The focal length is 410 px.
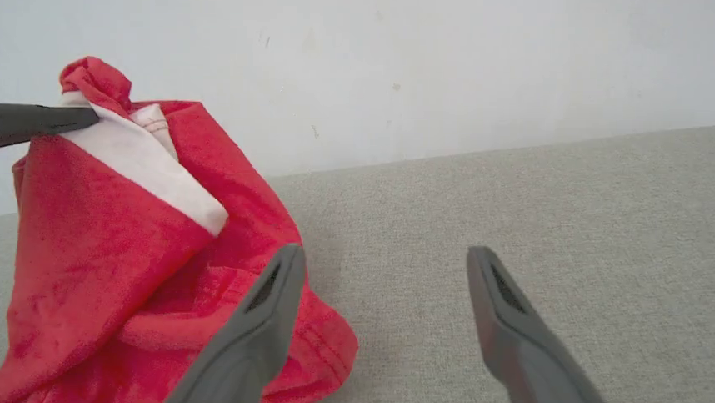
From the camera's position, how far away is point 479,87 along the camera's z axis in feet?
1.76

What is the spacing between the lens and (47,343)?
0.662 ft

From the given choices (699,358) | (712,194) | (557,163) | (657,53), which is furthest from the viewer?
(657,53)

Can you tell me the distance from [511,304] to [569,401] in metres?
0.03

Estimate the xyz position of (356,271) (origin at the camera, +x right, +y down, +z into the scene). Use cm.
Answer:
(-0.1, 5.0, 29.1)

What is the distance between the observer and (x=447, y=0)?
1.579 feet

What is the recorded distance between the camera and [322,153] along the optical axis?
617 millimetres

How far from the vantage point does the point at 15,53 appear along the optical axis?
1.881 feet

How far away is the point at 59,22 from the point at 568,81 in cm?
66.9

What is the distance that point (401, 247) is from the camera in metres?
0.31

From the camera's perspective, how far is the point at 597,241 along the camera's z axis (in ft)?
0.90

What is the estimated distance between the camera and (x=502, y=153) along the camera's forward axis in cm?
43.4

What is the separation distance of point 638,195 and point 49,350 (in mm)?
399

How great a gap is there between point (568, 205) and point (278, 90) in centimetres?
40.5

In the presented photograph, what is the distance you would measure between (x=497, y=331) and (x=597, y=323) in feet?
0.60

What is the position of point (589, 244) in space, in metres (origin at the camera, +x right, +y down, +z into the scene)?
(0.162, 0.030, 0.274)

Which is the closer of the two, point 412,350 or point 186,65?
point 412,350

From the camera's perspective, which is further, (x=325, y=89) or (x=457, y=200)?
(x=325, y=89)

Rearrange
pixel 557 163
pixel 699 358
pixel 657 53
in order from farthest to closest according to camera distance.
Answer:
pixel 657 53 → pixel 557 163 → pixel 699 358

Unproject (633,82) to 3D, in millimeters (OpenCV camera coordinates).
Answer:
(366, -159, 512)

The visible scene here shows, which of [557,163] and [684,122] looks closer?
[557,163]

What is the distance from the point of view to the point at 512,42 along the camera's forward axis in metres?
0.50

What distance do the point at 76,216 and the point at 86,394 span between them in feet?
0.32
